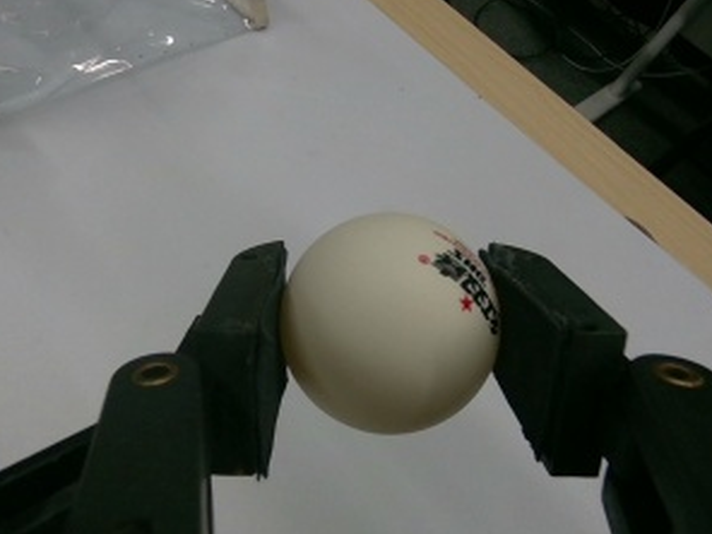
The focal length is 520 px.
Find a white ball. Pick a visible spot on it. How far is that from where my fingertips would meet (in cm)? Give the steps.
Where the fingertips would meet: at (384, 284), depth: about 11.2 cm
White ball: at (388, 325), depth: about 7.9 cm
Ahead = object depth - fingertip depth = 7.9 - 11.2 = -3.3 cm
Right of the fingertips: about -0.2 cm
Down from the fingertips: about 0.4 cm
Distance = sqrt(ahead^2 + right^2 + down^2) = sqrt((-3.3)^2 + (-0.2)^2 + 0.4^2) = 3.3 cm
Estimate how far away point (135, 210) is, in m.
0.26
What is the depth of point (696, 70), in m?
1.51
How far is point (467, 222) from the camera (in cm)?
30.7
